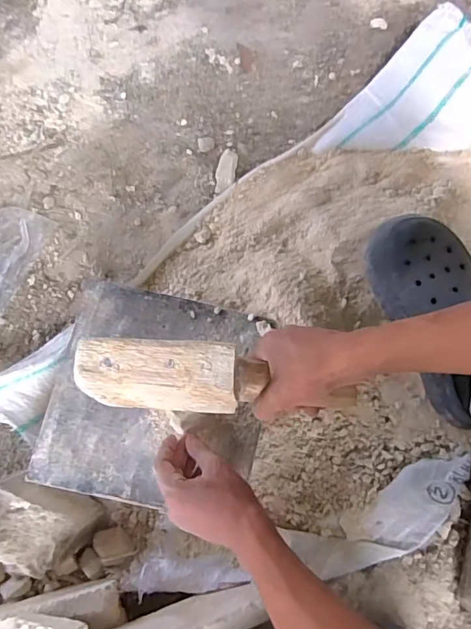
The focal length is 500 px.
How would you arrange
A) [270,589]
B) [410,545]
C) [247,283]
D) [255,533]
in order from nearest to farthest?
1. [270,589]
2. [255,533]
3. [410,545]
4. [247,283]

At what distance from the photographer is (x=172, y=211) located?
762mm

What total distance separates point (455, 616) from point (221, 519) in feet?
1.021

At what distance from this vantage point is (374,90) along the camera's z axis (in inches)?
30.91

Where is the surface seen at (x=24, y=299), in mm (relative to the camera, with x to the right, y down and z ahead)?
(-292, -17, 706)

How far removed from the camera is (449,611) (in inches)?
20.84

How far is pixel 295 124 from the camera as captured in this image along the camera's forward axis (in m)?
0.802

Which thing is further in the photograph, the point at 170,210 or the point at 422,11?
the point at 422,11

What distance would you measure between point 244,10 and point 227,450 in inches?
28.16

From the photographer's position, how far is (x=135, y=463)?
1.826ft

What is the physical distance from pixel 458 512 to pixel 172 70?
2.511ft

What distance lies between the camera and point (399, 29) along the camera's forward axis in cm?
84.3

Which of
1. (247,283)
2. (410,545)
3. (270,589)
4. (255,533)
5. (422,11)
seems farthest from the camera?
(422,11)

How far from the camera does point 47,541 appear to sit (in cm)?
52.3

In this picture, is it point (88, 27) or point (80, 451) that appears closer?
point (80, 451)

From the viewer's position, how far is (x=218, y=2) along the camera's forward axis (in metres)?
0.872

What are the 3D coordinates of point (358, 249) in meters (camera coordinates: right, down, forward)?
(0.157, -0.079, 0.644)

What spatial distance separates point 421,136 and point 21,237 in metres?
0.602

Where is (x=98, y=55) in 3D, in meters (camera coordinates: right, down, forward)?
(-0.217, -0.405, 0.847)

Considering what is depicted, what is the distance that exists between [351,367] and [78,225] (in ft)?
1.654

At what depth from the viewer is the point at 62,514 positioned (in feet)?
1.772

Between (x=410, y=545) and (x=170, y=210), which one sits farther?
(x=170, y=210)

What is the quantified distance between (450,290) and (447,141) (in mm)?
309
